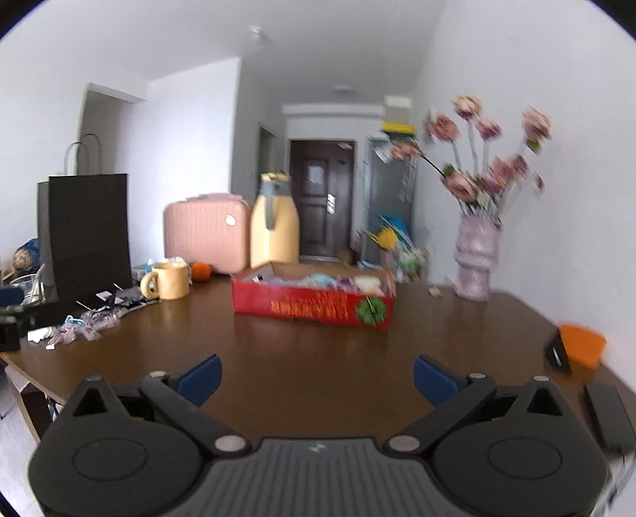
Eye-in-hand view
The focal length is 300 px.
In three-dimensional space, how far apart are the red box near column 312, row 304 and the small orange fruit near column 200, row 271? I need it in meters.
0.422 m or so.
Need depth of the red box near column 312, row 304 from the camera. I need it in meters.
Somewhere near 0.569 m.
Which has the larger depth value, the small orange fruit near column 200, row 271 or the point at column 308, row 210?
The point at column 308, row 210 is further.
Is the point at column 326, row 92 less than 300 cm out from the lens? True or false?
False.
